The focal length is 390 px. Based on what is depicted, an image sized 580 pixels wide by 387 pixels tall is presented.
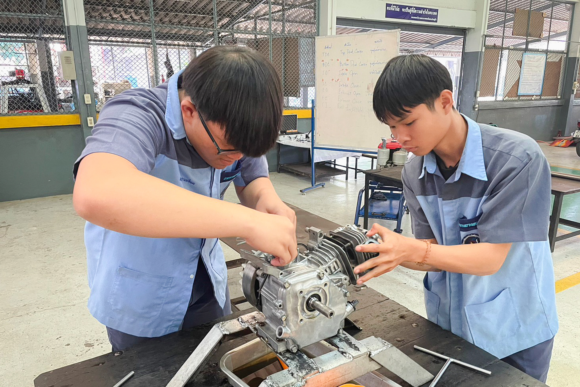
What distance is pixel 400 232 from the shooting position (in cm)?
377

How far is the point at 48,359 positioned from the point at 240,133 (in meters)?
2.05

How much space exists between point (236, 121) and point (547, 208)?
824mm

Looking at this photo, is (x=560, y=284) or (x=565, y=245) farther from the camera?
(x=565, y=245)

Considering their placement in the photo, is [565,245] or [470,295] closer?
[470,295]

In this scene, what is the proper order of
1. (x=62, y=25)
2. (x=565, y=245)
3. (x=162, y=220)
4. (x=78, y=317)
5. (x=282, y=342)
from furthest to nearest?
(x=62, y=25)
(x=565, y=245)
(x=78, y=317)
(x=282, y=342)
(x=162, y=220)

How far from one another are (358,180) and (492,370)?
5.11 m

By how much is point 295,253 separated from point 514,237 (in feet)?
1.89

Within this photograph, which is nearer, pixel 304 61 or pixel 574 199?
pixel 574 199

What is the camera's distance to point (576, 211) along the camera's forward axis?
4.43 meters

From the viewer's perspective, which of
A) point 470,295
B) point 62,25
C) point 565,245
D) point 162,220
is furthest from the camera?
point 62,25

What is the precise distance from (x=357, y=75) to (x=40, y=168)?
4.10 metres

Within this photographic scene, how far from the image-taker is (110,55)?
5203mm

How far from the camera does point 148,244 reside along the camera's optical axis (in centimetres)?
99

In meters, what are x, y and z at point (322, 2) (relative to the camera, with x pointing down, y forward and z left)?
(-2.89, 5.91, -0.50)

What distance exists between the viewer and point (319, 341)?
0.96 meters

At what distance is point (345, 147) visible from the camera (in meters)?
4.71

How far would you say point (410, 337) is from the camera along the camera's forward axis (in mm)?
1139

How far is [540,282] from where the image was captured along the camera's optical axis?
1.11m

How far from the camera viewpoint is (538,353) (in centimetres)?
116

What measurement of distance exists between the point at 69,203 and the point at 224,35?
12.2 ft

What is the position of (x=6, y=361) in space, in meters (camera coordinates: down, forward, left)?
(0.89, 2.07, 1.51)

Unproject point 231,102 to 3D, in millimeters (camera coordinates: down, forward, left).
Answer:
(-179, 764, 115)
